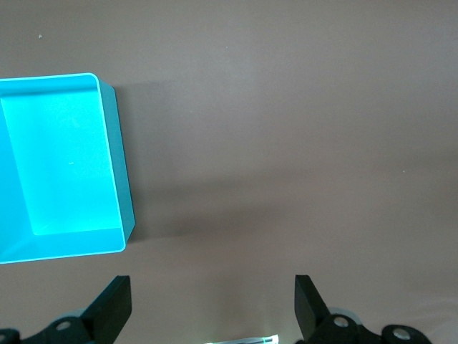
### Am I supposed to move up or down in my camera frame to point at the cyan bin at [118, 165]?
Up

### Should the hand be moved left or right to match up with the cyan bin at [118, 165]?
Left

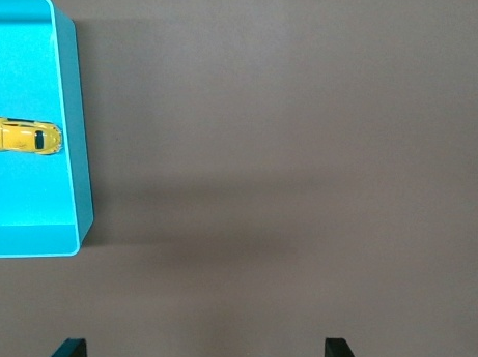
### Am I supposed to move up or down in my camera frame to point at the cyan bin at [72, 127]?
Up

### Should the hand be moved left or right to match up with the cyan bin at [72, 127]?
Left

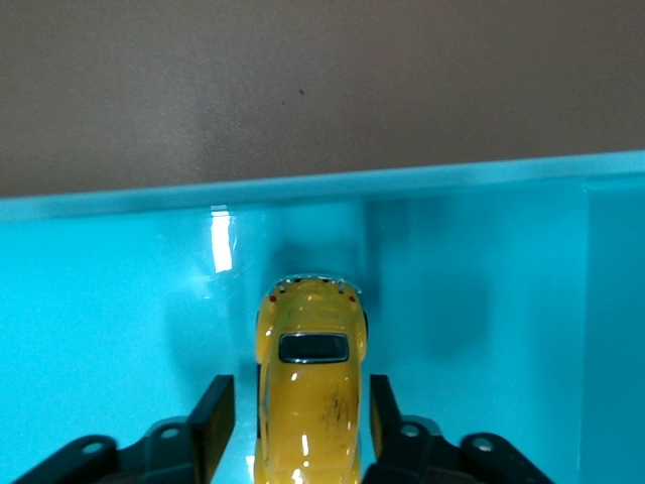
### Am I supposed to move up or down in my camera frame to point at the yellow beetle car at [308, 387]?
Up

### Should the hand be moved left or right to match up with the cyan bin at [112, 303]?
Left

